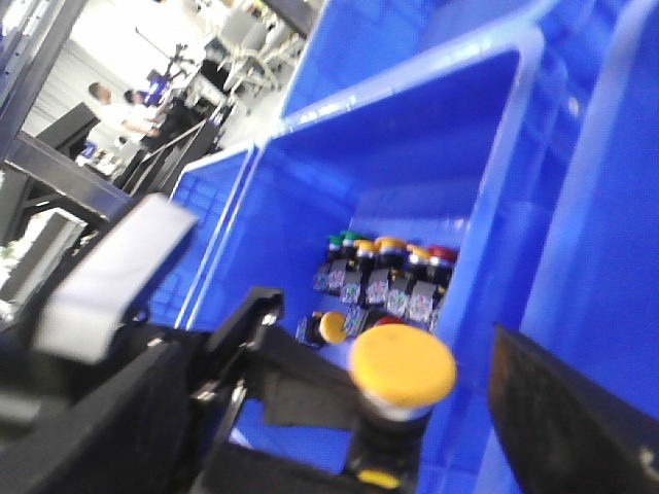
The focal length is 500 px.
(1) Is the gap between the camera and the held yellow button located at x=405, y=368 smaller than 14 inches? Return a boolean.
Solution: True
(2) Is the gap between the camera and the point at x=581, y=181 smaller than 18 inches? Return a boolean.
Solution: True
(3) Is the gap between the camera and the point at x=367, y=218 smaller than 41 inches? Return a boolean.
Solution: True
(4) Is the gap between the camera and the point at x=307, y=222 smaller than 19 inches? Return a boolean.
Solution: False
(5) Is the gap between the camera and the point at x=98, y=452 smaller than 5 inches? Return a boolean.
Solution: True
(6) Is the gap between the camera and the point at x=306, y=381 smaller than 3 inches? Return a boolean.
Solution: False
